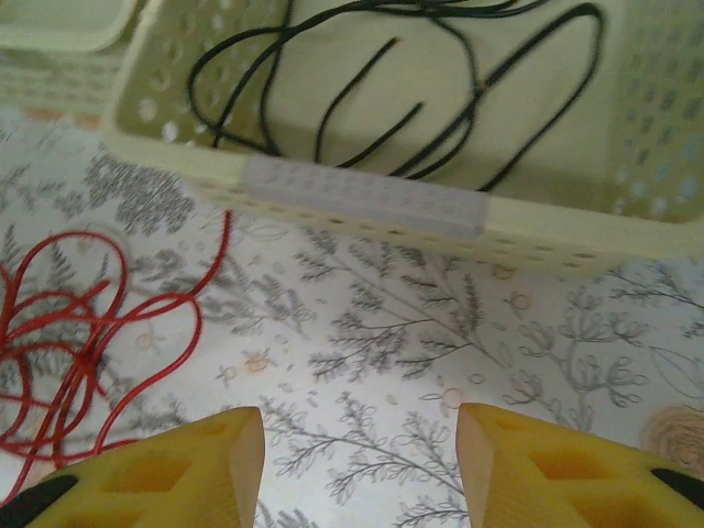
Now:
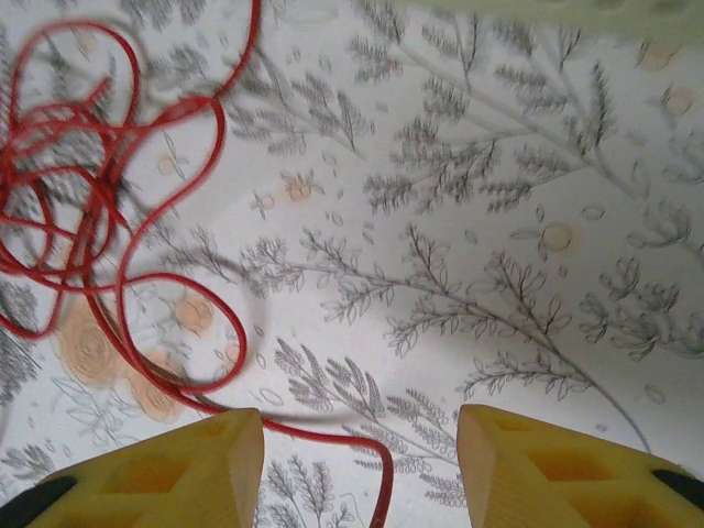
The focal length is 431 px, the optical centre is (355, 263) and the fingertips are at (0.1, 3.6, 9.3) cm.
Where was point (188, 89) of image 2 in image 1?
[168, 280]
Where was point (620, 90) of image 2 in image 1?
[484, 293]
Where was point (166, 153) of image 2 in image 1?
[145, 331]
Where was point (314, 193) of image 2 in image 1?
[268, 366]
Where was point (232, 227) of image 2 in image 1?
[199, 394]
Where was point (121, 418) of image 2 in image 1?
out of view
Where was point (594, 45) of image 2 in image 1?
[464, 262]
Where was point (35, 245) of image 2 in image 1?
[9, 417]
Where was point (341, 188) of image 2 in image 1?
[290, 362]
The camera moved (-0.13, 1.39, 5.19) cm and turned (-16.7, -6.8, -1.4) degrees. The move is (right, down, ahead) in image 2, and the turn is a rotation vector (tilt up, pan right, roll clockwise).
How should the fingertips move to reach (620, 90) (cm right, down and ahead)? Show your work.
Match in image 1: (484, 293)
Lens distortion: small
Corrected for the turn = (484, 293) rotated by (16.7, 6.8, 1.4) degrees = (547, 168)
Parallax in y = 168 - 90 = 78 px
Pixels from centre = 168 - 263 = -95 px
Depth = (focal length * move down - pixels from centre * move ahead) / parallax = (431 * 1.39 - (-95) * 5.19) / 78 = (599.09 - (-493.05)) / 78 = 1092.14 / 78 = 14.0 cm
Right of the camera: about 8.8 cm
Down from the camera: about -5.7 cm
Offset = (right, down, depth) - fingertips = (8.8, -5.7, 14.0) - (0.1, 3.6, 9.3) = (8.7, -9.3, 4.7) cm
Is that point where the fingertips would close? no
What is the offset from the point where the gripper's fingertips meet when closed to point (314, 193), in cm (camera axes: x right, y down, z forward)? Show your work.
Match in image 1: (268, 366)
Lens distortion: small
Corrected for the turn = (268, 366) rotated by (16.7, 6.8, 1.4) degrees = (321, 236)
Parallax in y = 236 - 193 = 43 px
Pixels from centre = 236 - 263 = -27 px
Depth = (focal length * move down - pixels from centre * move ahead) / parallax = (431 * 1.39 - (-27) * 5.19) / 43 = (599.09 - (-140.13)) / 43 = 739.22 / 43 = 17.2 cm
Right of the camera = (x - centre x) * depth / focal length = (314 - 355) * 17.2 / 431 = -1.6 cm
Down from the camera = (y - centre y) * depth / focal length = (193 - 263) * 17.2 / 431 = -2.8 cm
Offset = (right, down, depth) - fingertips = (-1.6, -2.8, 17.2) - (0.1, 3.6, 9.3) = (-1.7, -6.4, 7.9) cm
Is that point where the fingertips would close? no
